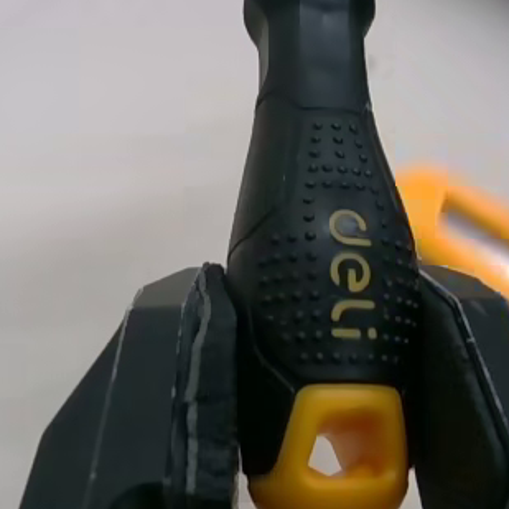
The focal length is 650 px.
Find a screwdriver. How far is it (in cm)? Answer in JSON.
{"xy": [325, 285], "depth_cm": 7.6}
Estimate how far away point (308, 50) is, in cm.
9.2
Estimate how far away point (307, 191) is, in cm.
8.2
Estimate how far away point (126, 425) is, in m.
0.06
